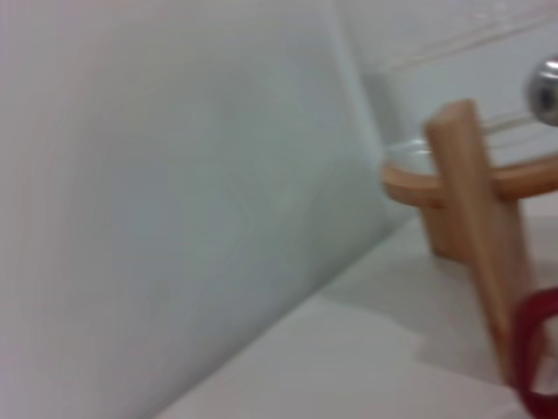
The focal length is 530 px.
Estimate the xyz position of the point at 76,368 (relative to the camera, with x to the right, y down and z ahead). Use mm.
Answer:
(-124, 99, 337)

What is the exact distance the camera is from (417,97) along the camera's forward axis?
0.282 meters

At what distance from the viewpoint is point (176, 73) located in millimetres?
377

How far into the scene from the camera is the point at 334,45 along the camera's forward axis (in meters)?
0.478

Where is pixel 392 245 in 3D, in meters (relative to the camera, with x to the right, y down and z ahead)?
(0.109, 0.031, 0.485)

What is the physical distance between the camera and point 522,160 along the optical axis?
10.42 inches

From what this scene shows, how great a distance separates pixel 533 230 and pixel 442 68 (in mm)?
213

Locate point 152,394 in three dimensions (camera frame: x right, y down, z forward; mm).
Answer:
(-84, 127, 370)

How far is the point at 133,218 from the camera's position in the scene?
359 mm

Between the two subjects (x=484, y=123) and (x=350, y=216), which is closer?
(x=484, y=123)

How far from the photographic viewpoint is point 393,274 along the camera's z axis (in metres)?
0.432

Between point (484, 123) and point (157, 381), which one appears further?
point (157, 381)

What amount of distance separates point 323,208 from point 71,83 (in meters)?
0.233

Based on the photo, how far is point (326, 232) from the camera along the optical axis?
1.556ft

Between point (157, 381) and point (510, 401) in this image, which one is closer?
point (510, 401)

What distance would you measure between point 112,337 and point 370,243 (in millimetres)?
258

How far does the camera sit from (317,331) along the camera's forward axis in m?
0.391

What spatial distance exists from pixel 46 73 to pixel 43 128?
0.033 metres

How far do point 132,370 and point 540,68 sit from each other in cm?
30.0

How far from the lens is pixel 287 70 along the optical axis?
44.3cm

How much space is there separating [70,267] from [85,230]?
2.5 centimetres
